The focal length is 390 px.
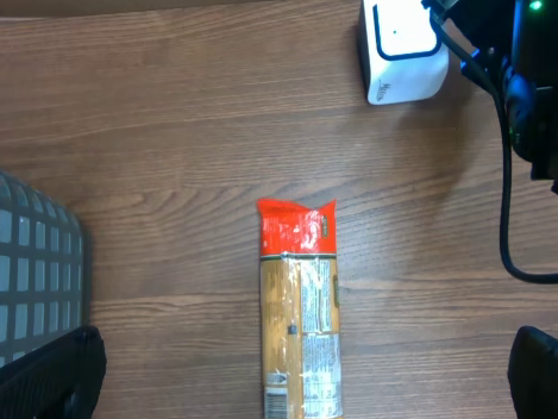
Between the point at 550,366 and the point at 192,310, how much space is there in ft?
1.356

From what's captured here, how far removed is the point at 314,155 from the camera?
0.475 metres

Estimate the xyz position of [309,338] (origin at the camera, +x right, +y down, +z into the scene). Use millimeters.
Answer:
(32, 133, 396)

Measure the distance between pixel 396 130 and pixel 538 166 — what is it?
0.790ft

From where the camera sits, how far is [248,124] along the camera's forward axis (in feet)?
1.605

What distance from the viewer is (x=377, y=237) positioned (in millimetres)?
449

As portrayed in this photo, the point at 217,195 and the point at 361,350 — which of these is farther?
the point at 217,195

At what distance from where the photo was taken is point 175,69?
0.512m

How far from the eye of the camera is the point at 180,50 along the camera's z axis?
51.7 cm

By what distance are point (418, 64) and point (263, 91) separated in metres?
0.190

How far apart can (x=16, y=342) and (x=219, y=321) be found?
0.193 m

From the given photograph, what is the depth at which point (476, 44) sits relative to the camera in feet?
0.993

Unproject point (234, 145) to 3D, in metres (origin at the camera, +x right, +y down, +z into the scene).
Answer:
(-0.054, -0.079, 0.485)

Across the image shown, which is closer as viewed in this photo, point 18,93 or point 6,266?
point 6,266

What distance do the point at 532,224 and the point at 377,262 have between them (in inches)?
7.53

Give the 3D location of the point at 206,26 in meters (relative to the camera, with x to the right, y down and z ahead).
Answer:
(-0.096, -0.244, 0.523)

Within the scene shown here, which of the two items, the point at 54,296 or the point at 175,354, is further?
the point at 175,354

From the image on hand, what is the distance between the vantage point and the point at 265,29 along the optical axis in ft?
1.693

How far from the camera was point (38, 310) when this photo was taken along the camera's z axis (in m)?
0.341

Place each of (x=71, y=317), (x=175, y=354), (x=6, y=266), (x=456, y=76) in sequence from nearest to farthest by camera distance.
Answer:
(x=6, y=266) < (x=71, y=317) < (x=175, y=354) < (x=456, y=76)

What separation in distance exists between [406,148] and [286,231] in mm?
184

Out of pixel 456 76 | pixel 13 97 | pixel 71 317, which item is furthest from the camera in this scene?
pixel 13 97

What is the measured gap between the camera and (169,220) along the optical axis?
18.52 inches
